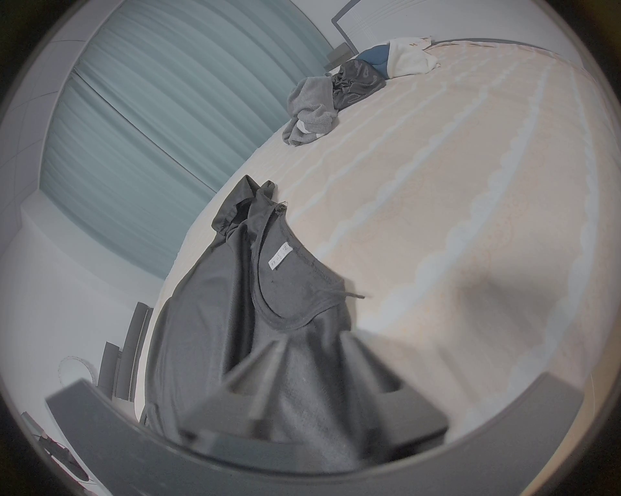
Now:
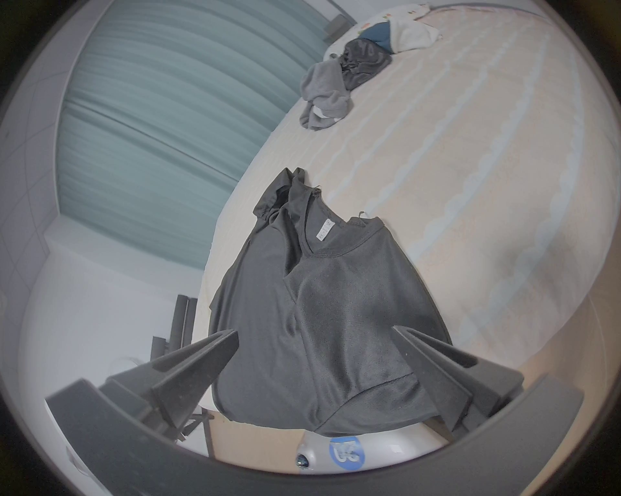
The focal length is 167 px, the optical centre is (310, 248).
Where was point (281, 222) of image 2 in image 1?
[235, 240]
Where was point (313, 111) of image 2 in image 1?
[297, 126]
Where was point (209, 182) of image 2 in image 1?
[187, 189]
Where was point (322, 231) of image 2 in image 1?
[276, 257]
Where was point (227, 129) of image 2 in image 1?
[215, 137]
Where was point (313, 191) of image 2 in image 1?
[276, 207]
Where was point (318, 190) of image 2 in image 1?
[283, 206]
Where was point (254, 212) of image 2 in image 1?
[213, 226]
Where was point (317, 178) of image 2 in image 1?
[285, 193]
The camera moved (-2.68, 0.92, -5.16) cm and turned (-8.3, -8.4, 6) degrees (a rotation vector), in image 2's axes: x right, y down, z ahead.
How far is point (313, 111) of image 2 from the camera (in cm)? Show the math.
Match in image 1: (297, 126)
Lens distortion: too large to triangulate
Estimated depth: about 37.2 cm
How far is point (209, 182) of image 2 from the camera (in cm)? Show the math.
Match in image 1: (187, 189)
Lens distortion: too large to triangulate
Estimated depth: about 145.9 cm
